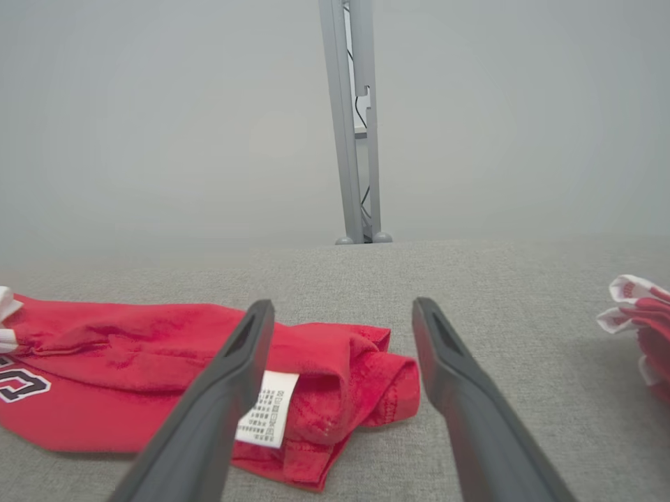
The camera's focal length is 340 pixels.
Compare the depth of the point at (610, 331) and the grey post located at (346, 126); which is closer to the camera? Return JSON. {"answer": "point at (610, 331)"}
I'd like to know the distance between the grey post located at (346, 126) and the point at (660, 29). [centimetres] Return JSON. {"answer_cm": 46.8}
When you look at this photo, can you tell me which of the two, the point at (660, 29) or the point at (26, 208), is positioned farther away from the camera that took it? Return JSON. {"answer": "point at (26, 208)"}
